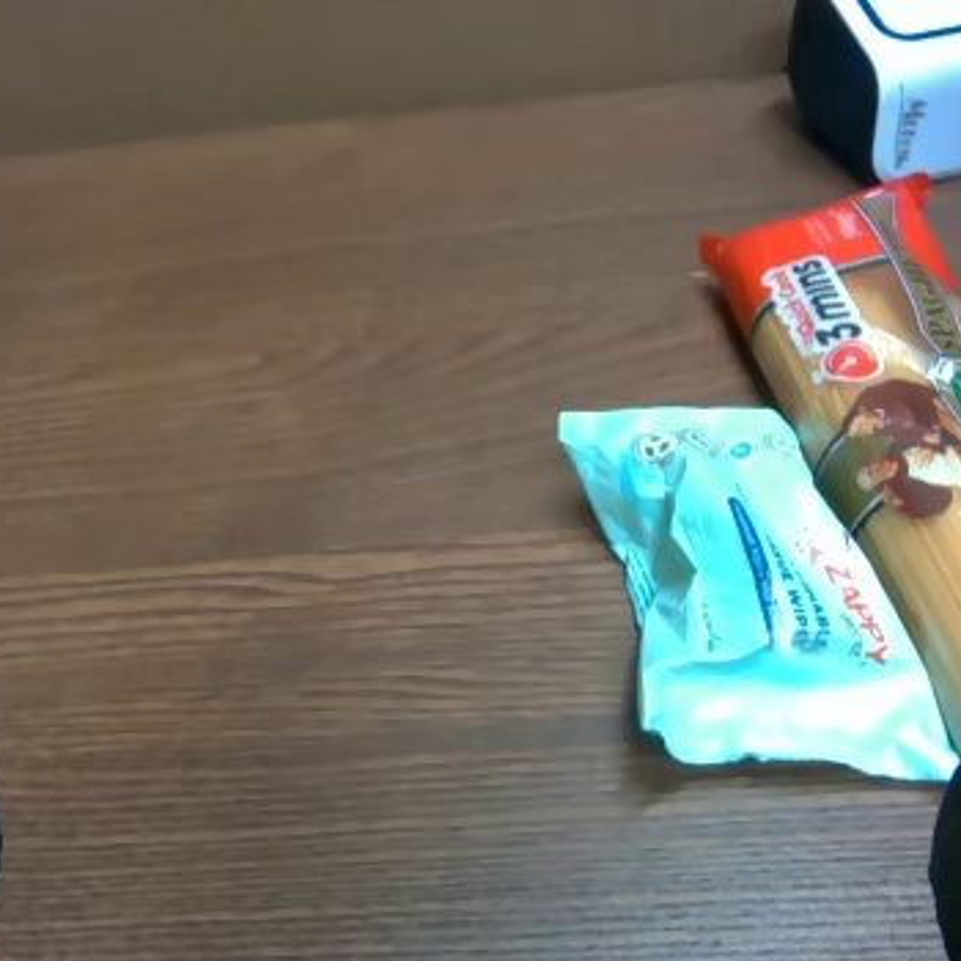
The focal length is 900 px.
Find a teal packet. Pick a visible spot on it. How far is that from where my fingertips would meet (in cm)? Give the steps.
Where the fingertips would meet: pixel (439, 813), depth: about 9.5 cm
Teal packet: pixel (783, 674), depth: about 23.3 cm
Forward = object depth - fingertip depth = 23.3 - 9.5 = 13.8 cm
Right of the fingertips: about 8.9 cm
Down from the fingertips: about 1.2 cm
Straight-line distance = sqrt(forward^2 + right^2 + down^2) = sqrt(13.8^2 + 8.9^2 + 1.2^2) = 16.5 cm
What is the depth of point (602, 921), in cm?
21.6
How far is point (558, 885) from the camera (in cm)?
22.2
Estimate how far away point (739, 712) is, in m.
0.230
